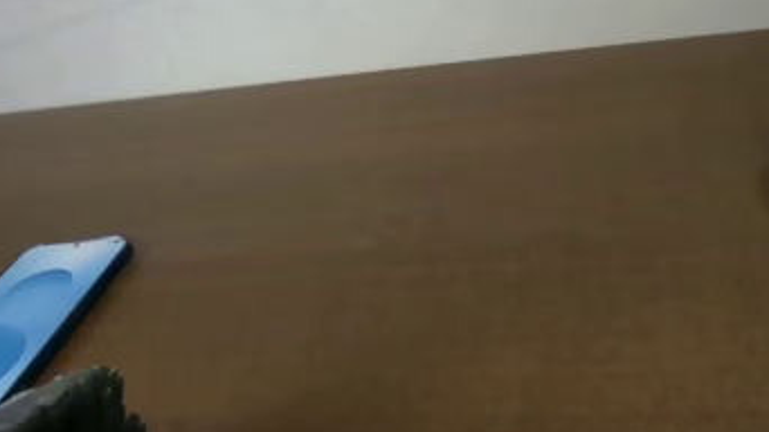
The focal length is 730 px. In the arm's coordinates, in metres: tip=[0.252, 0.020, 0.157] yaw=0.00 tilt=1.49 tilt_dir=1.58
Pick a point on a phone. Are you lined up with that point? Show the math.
Phone: at (3, 338)
Spot straight below the gripper: below the picture
Error right in the picture ≈ -0.281 m
Error up in the picture ≈ 0.215 m
Picture right, in the arm's axes = (cos(yaw), sin(yaw)) = (cos(0.00), sin(0.00)) = (1.000, 0.000)
Picture up, in the arm's axes = (-sin(yaw), cos(yaw)) = (0.000, 1.000)
Move = error right × picture right + error up × picture up = -0.281 × (1.000, 0.000) + 0.215 × (0.000, 1.000) = (-0.281, 0.215) m
New position = tip + move = (0.252, 0.020) + (-0.281, 0.215) = (-0.029, 0.235) m
Distance to move = √((-0.281)² + 0.215²) = 0.354 m
Lined up (within 0.02 m)? 0.354 ≥ 0.02, so no
